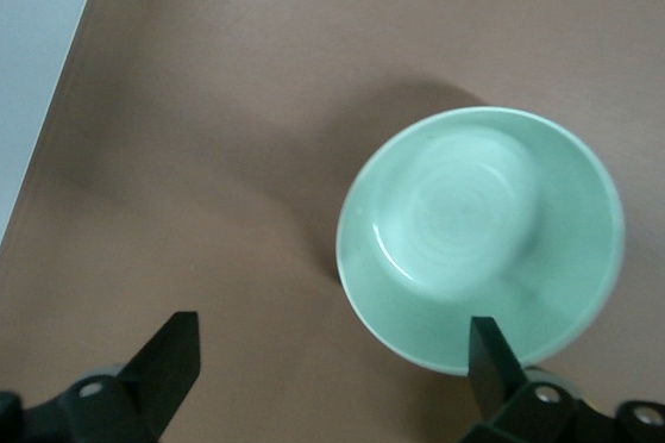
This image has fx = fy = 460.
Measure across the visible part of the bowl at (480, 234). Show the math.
Real size ≈ 12.7 cm
Edge pixels: (337, 257), (624, 221)
Apparent size = √((624 − 337)² + (257 − 221)²) = 289 px
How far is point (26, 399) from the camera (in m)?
0.250
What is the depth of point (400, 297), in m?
0.217
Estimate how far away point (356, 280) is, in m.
0.198
